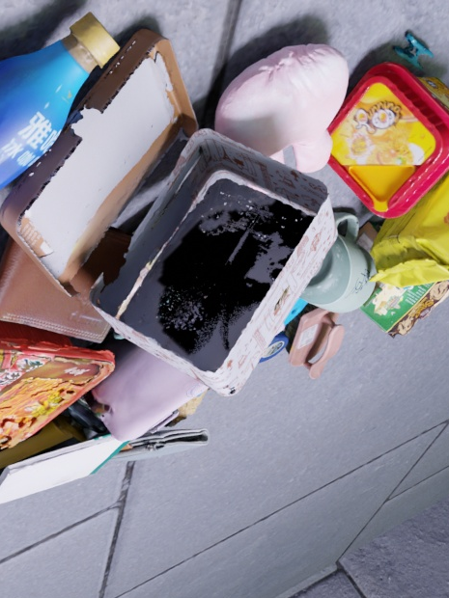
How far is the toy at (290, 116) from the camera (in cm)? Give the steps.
Opposite edges: (328, 45), (275, 160)
True span parallel to the image plane ≈ 10.9 cm
Span in the image = √((328 − 275)² + (160 − 45)²) = 127 px
Focal length ≈ 890 px
Depth = focal length × true span / span in the image = 890 × 10.9 / 127 = 76.4 cm
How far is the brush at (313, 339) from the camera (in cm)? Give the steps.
Opposite edges: (332, 312), (310, 377)
True span parallel to the image plane ≈ 9.1 cm
Span in the image = √((332 − 310)² + (377 − 312)²) = 69 px
Depth = focal length × true span / span in the image = 890 × 9.1 / 69 = 117.4 cm
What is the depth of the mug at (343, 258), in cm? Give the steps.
Opposite edges: (355, 214), (318, 307)
True span parallel to the image plane ≈ 11.3 cm
Span in the image = √((355 − 318)² + (307 − 214)²) = 100 px
Depth = focal length × true span / span in the image = 890 × 11.3 / 100 = 100.6 cm
